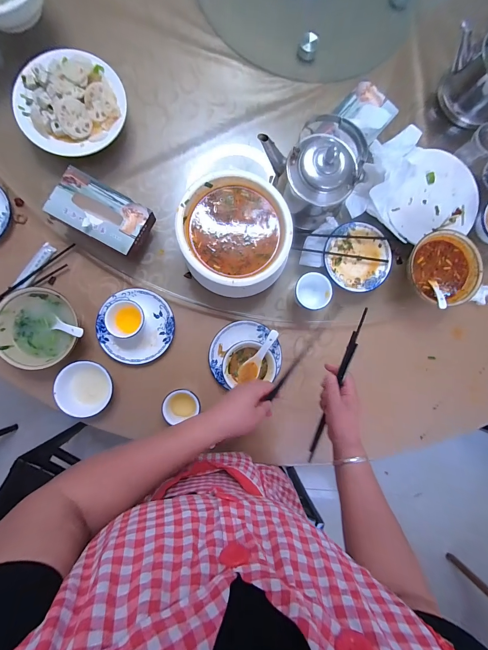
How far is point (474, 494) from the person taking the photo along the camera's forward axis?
1498mm

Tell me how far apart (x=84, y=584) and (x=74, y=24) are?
1.06 meters

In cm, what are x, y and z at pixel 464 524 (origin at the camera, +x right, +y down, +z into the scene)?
(119.1, 107.8, 147.3)

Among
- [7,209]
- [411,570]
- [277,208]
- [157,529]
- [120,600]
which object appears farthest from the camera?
[7,209]

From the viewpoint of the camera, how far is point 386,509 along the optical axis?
0.40 metres

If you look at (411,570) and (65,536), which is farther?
(411,570)

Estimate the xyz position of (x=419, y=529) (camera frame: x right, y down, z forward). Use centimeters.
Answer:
(94.5, 110.6, 147.3)

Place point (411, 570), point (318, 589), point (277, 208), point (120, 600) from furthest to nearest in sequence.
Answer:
point (277, 208), point (411, 570), point (318, 589), point (120, 600)

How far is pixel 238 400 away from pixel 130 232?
385 millimetres

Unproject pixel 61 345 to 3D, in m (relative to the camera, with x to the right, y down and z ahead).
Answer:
(-0.378, 0.042, 0.565)

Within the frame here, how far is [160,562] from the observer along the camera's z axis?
20.5cm

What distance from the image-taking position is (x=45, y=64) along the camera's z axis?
0.54 meters

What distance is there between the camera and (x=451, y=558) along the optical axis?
1372 millimetres

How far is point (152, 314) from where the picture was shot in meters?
0.61

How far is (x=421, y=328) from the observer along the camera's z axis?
2.234 ft

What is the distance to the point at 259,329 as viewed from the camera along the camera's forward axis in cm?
61.9

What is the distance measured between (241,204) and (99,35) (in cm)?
56.7

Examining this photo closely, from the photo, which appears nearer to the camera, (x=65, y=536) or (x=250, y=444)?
(x=65, y=536)

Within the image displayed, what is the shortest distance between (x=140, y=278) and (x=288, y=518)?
52.7cm

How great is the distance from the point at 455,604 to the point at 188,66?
2286 mm

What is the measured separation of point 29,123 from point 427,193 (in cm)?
87.0

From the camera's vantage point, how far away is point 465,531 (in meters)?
1.46

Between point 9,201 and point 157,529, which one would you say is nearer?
point 157,529
